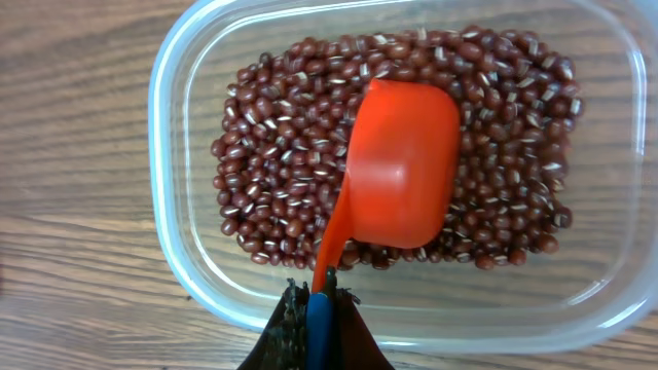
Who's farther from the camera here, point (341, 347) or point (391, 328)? Point (391, 328).
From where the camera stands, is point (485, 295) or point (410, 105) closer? Point (410, 105).
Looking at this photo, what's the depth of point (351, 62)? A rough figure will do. 13 cm.
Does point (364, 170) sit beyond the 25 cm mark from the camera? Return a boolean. False
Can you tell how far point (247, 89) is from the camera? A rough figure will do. 13 cm.
